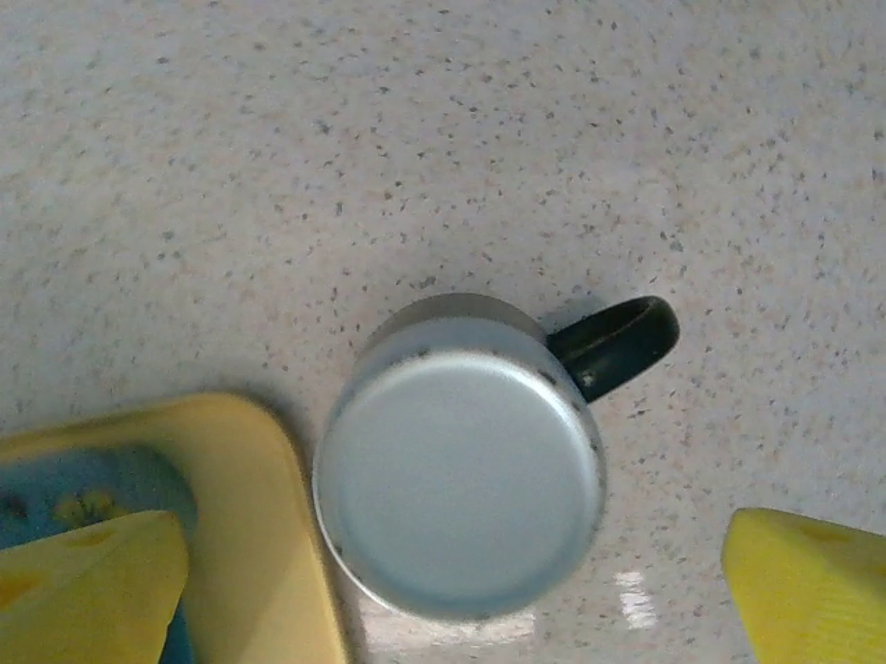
Q1. Trimming the image upward from its lower edge, which of the shiny black handle at pixel 623,339 or the mug at pixel 464,477 is the last to be trimmed off?
A1. the shiny black handle

Q2. Which appears later when sweeping across the photo from left to right, the mug at pixel 464,477 or the shiny black handle at pixel 623,339?
A2. the shiny black handle

Q3. If something were placed exactly halfway between the shiny black handle at pixel 623,339 and the mug at pixel 464,477, would it appear to the left of the shiny black handle at pixel 623,339?
A3. yes

